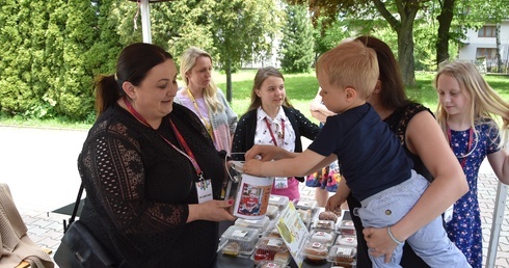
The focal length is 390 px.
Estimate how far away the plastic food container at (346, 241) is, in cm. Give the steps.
Endpoints: (336, 240), (357, 242)
Physical span ≈ 10.8 cm
Apparent span = √((357 − 336)² + (242 − 240)²) = 21 px
Distance from the camera = focal length × physical span ÷ apparent span = 390 × 10.8 ÷ 21 = 200.6 cm
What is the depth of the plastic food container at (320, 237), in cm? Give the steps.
Endpoints: (310, 235), (334, 239)
Physical span ≈ 12.8 cm
Apparent span = √((334 − 310)² + (239 − 235)²) = 24 px
Distance from the camera = focal length × physical span ÷ apparent span = 390 × 12.8 ÷ 24 = 208.0 cm
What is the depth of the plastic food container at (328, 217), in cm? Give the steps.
Endpoints: (318, 214), (337, 217)
Physical span ≈ 11.3 cm
Apparent span = √((337 − 318)² + (217 − 214)²) = 19 px
Distance from the camera = focal length × physical span ÷ apparent span = 390 × 11.3 ÷ 19 = 231.9 cm
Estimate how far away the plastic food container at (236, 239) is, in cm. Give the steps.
Endpoints: (220, 238), (255, 244)
Physical span ≈ 18.0 cm
Apparent span = √((255 − 220)² + (244 − 238)²) = 36 px
Distance from the camera = focal length × physical span ÷ apparent span = 390 × 18.0 ÷ 36 = 195.0 cm
